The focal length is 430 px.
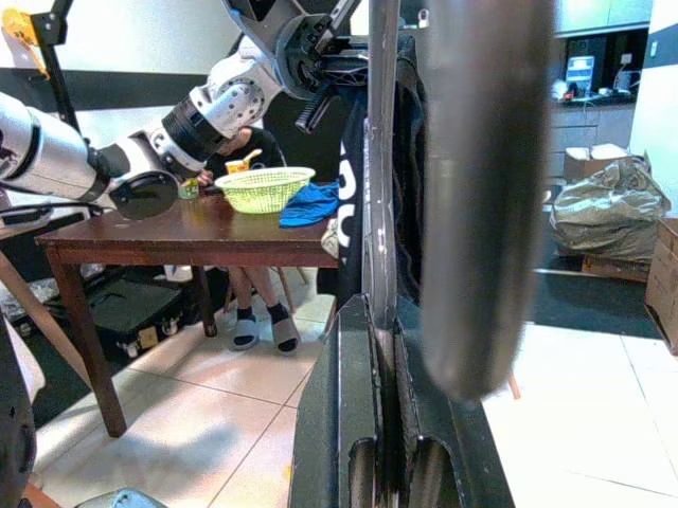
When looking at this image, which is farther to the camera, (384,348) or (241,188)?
(241,188)

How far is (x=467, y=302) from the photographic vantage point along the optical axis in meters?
0.07

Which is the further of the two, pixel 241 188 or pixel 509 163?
pixel 241 188

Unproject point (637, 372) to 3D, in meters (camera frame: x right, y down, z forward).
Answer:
(0.818, 0.354, 1.172)

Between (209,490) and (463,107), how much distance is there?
3.764ft

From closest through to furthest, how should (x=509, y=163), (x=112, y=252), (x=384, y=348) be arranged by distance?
1. (x=509, y=163)
2. (x=384, y=348)
3. (x=112, y=252)

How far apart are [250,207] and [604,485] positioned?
1014 millimetres

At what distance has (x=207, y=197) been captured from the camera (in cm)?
122.7

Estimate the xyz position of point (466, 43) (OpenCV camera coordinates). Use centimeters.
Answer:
(1.8, -2.8, 6.0)

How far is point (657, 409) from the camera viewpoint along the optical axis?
1062 mm

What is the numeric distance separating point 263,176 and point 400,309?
42.13 inches

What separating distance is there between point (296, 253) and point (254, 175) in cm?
31.2

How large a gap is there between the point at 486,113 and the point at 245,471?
3.754 feet

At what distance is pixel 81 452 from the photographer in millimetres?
1103

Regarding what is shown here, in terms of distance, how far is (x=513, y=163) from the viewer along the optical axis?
6.1 centimetres

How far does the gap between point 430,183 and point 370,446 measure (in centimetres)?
4.2

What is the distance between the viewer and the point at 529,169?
0.06 meters

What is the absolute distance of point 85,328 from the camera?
3.542 feet

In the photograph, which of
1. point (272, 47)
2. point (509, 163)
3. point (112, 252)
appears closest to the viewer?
point (509, 163)

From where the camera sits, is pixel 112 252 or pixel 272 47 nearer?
pixel 272 47

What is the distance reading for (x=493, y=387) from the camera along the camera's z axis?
2.68 inches

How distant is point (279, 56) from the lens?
12.85 inches

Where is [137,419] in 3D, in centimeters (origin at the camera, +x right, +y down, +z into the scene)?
(-56.6, 49.4, 119.4)
